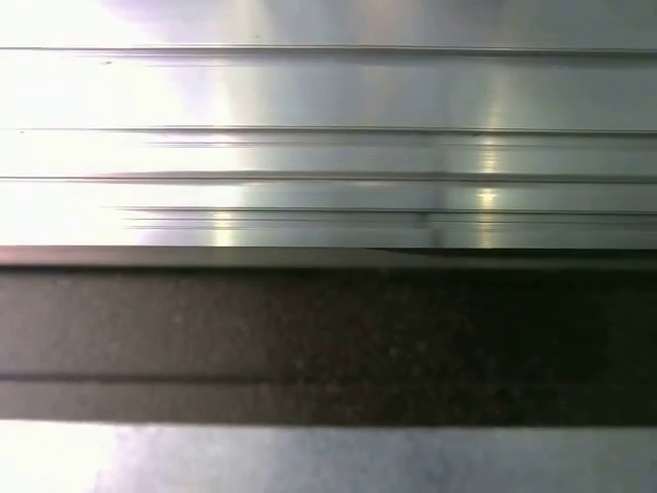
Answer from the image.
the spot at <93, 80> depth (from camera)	199 millimeters
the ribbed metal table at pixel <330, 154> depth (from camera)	210 millimeters
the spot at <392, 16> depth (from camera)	196 millimeters
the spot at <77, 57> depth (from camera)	198 millimeters
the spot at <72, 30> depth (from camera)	197 millimeters
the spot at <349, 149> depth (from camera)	209 millimeters
